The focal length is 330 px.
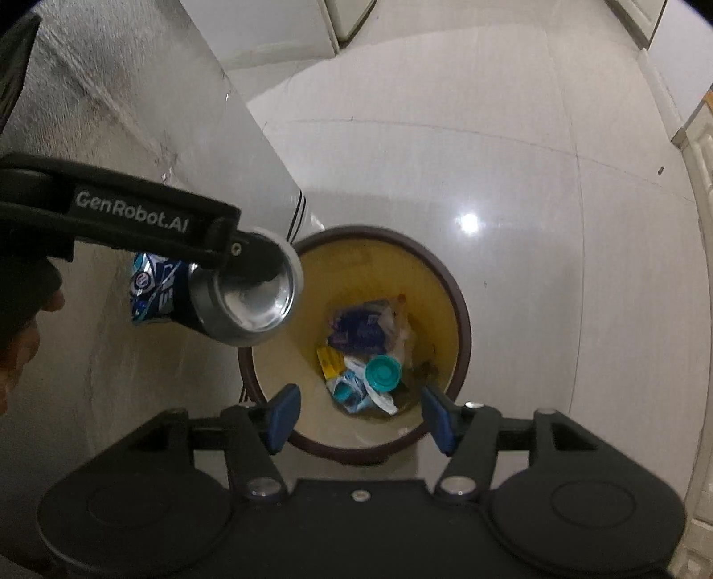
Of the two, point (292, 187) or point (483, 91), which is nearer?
point (292, 187)

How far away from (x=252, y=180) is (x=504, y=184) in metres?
0.49

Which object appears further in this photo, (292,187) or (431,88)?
(431,88)

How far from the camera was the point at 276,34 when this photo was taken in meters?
0.73

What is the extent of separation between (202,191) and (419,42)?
2.850 feet

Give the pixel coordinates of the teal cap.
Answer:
(382, 373)

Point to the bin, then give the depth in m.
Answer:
[464,330], 0.314 m

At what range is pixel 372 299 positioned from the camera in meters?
0.50

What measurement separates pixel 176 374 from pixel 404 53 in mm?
993

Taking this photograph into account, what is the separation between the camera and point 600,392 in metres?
0.49

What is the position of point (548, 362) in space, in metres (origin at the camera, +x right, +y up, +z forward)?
(0.332, -0.098, 0.528)

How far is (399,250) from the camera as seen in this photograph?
14.12 inches

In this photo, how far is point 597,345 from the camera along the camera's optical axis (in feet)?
1.69

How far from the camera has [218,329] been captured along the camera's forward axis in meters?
0.14

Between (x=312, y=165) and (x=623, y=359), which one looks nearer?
(x=623, y=359)

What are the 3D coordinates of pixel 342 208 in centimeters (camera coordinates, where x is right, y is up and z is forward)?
(-4.8, 20.8, 66.6)

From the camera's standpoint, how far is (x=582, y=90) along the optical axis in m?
0.64

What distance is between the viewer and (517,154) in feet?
2.05

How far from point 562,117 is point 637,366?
62.0cm
